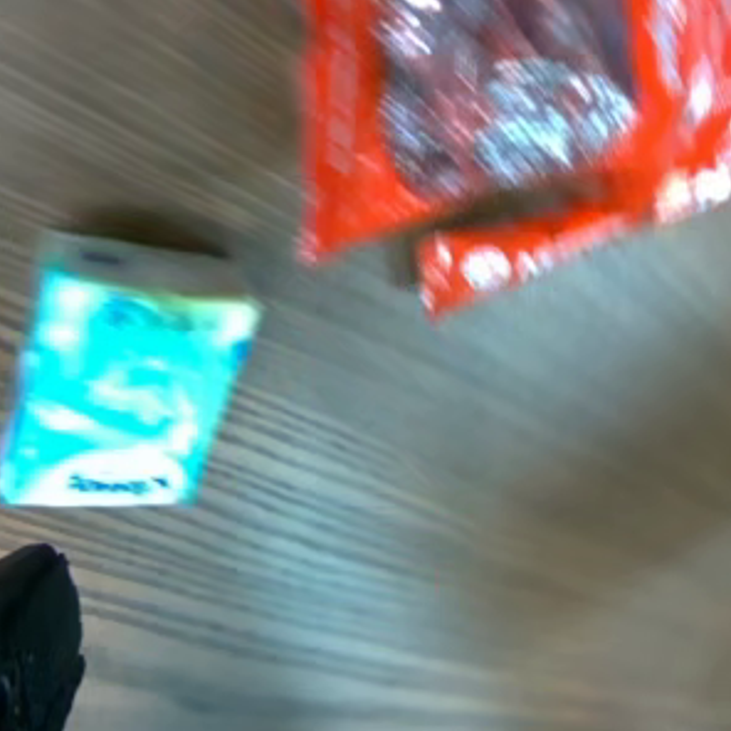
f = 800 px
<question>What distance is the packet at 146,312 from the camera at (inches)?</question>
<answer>It's roughly 7.9 in from the lens.</answer>
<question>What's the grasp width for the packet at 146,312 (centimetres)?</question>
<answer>It's about 5.1 cm across.</answer>
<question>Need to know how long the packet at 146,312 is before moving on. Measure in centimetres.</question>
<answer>I'd put the packet at 146,312 at 7.4 cm.</answer>
